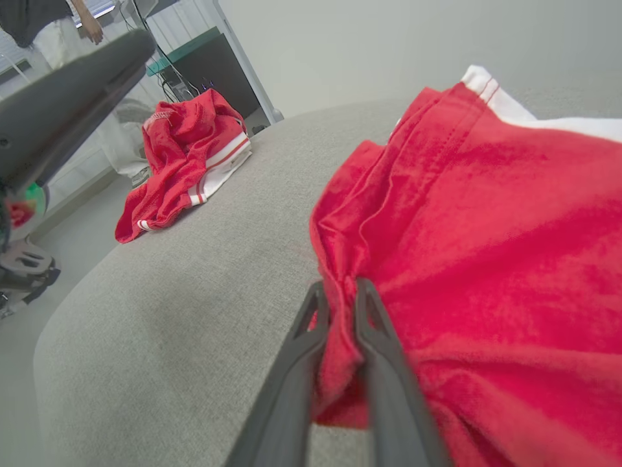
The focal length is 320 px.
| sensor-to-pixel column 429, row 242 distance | 119 millimeters. |
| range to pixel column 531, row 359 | 86 millimeters. |
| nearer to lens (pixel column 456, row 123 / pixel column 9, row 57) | Pixel column 456, row 123. |
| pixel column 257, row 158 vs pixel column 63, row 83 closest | Pixel column 63, row 83. |
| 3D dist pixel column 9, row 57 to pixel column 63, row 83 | 2997 millimeters. |
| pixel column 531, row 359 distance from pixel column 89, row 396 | 274 millimeters. |
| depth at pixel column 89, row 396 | 226 millimeters. |
